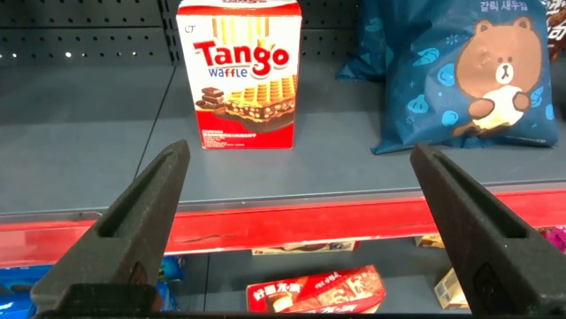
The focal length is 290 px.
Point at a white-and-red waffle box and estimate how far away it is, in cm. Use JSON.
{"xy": [239, 75], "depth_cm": 25.7}
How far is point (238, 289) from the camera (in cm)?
63.8
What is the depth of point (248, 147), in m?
0.313
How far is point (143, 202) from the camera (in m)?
0.086
